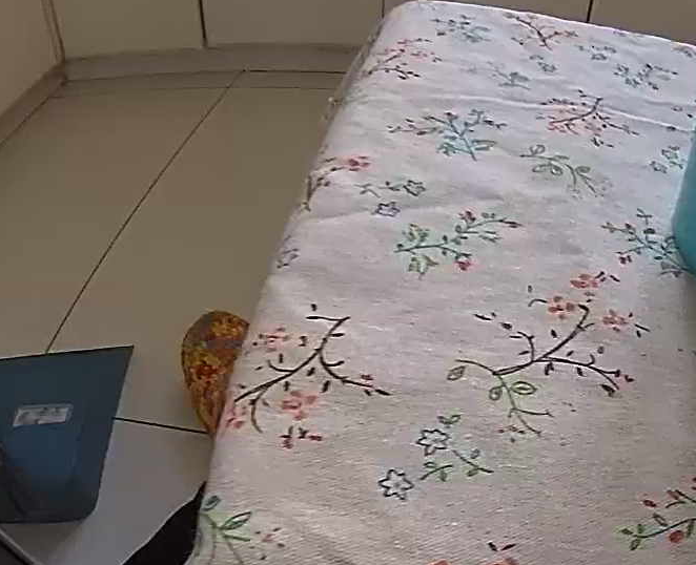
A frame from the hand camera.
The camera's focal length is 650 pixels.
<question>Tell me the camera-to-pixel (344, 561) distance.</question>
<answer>15.8 cm</answer>
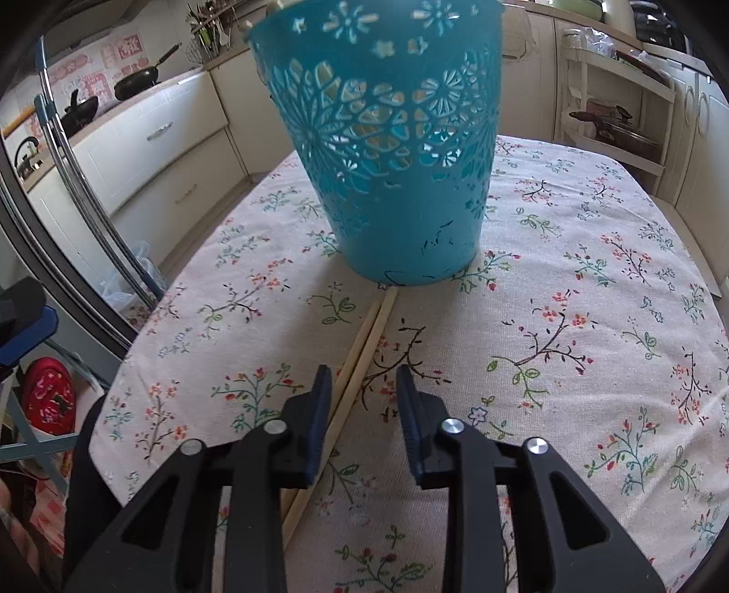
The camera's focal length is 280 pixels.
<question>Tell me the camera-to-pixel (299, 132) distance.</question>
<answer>10.8 cm</answer>
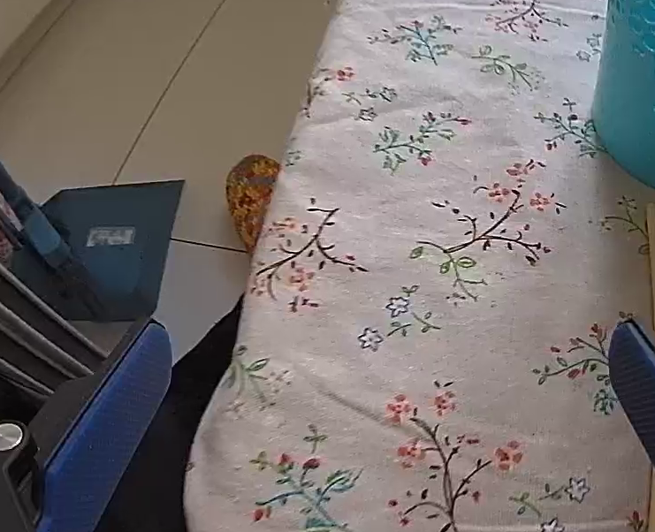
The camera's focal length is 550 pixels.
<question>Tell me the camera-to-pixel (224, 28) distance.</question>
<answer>103.3 cm</answer>
